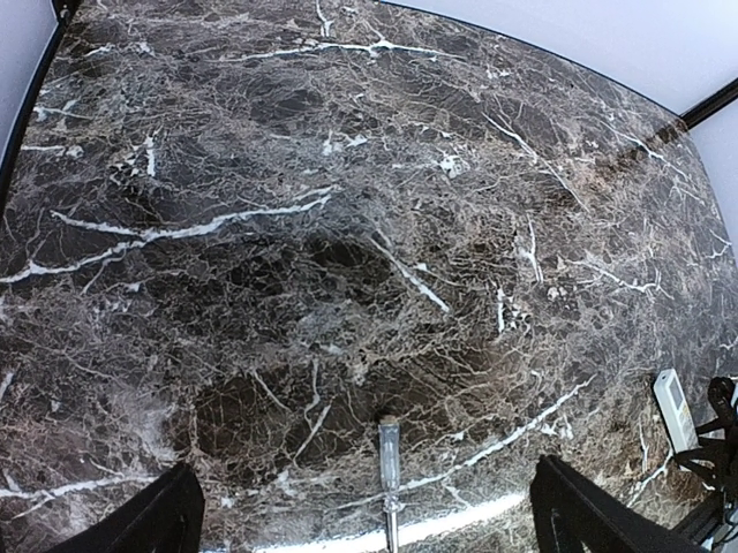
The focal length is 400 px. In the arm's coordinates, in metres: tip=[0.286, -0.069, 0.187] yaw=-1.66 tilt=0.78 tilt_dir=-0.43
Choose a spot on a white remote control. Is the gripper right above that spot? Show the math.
White remote control: at (667, 388)
Where the gripper would land: (285, 433)
Gap right in the picture ≈ 0.421 m
Gap up in the picture ≈ 0.003 m
Picture right, in the arm's axes = (cos(yaw), sin(yaw)) = (cos(-1.66), sin(-1.66)) = (-0.089, -0.996)
Picture up, in the arm's axes = (-sin(yaw), cos(yaw)) = (0.996, -0.089)
Move = gap right × picture right + gap up × picture up = 0.421 × (-0.089, -0.996) + 0.003 × (0.996, -0.089) = (-0.034, -0.420) m
Goal = tip + move = (0.286, -0.069) + (-0.034, -0.420) = (0.252, -0.489) m
Length of the move = √((-0.034)² + (-0.420)²) = 0.421 m
Lined up (within 0.02 m)? 0.421 ≥ 0.02, so no
